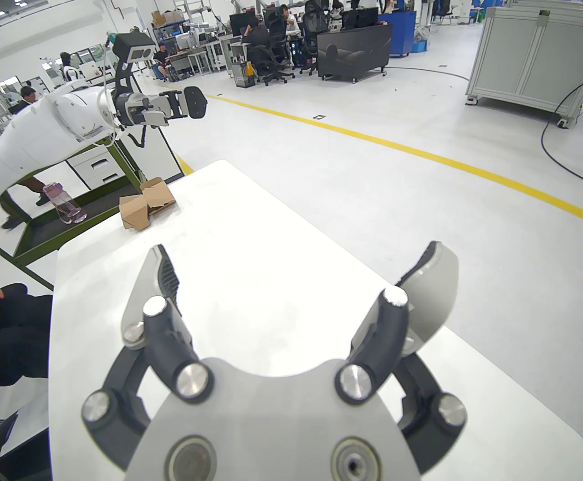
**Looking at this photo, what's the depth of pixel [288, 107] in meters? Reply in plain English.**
Seen from the camera, pixel [288, 107] lies at a depth of 2.80 meters.

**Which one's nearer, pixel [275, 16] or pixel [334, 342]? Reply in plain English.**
Of pixel [275, 16] and pixel [334, 342], the shallower in depth is pixel [334, 342].

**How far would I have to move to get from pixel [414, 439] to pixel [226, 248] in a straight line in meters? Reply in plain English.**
Pixel [414, 439] and pixel [226, 248] sit about 0.48 meters from each other.

